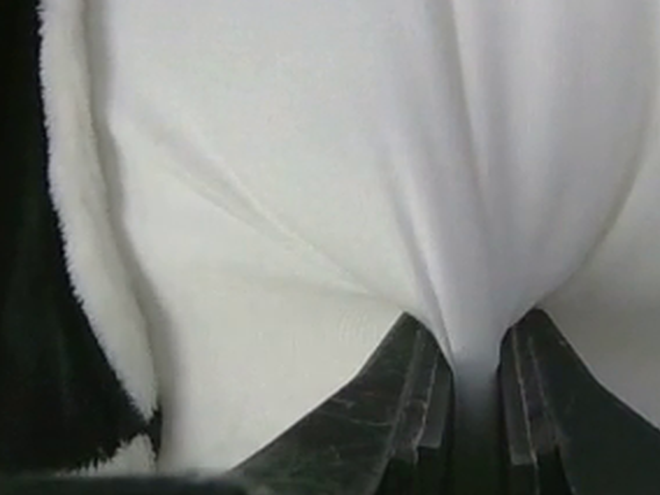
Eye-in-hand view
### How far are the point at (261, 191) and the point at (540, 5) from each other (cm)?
6.1 cm

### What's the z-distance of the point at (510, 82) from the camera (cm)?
15.9 cm

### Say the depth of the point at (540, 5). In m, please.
0.159 m

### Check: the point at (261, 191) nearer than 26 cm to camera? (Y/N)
Y

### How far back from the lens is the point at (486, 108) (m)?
0.159 m

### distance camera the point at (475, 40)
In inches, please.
6.3 in

